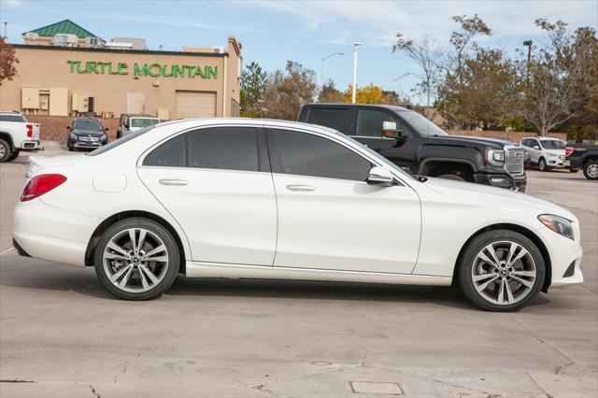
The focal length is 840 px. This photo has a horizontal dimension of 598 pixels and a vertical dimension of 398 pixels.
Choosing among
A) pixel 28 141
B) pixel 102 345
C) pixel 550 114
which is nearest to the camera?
pixel 102 345

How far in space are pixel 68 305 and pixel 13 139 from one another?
21.7 metres

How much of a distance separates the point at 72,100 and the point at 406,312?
56727 mm

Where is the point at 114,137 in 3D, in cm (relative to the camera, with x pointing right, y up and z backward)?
(-1287, 427, -5847)

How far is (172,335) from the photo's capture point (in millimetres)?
6367

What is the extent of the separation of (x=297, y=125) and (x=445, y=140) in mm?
6041

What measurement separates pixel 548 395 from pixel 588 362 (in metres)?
1.04

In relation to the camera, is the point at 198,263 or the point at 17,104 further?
the point at 17,104

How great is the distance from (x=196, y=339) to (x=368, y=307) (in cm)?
195

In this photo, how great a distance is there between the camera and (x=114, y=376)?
5309mm

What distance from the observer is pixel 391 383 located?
534cm

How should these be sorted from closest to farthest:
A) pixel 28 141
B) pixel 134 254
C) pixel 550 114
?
1. pixel 134 254
2. pixel 28 141
3. pixel 550 114

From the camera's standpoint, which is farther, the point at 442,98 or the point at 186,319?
the point at 442,98

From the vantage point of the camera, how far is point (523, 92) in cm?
5625

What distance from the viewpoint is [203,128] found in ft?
25.5

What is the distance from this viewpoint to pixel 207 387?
16.9 feet

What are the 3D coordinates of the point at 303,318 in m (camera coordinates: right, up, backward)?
(0.04, -1.01, -7.10)

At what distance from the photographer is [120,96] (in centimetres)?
6178

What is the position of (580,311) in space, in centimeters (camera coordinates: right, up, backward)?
(266, -106, -790)

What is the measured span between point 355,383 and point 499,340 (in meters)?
1.77

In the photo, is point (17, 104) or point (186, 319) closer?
point (186, 319)

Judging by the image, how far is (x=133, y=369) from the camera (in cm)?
548

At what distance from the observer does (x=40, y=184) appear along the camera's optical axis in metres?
7.61
